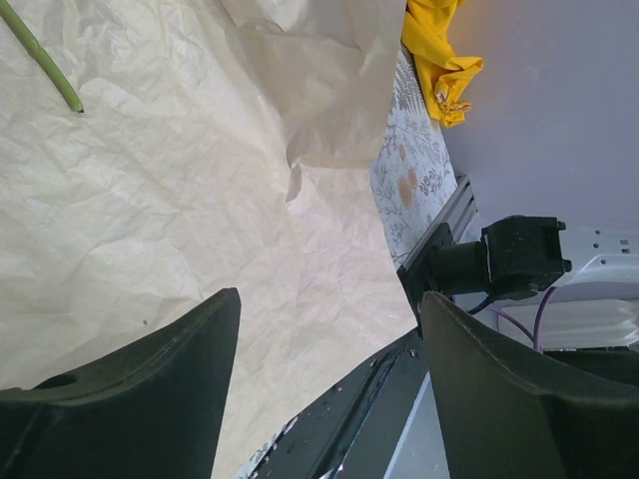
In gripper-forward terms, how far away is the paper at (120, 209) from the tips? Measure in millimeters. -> 68 millimeters
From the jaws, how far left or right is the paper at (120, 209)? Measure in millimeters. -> left: 107 millimeters
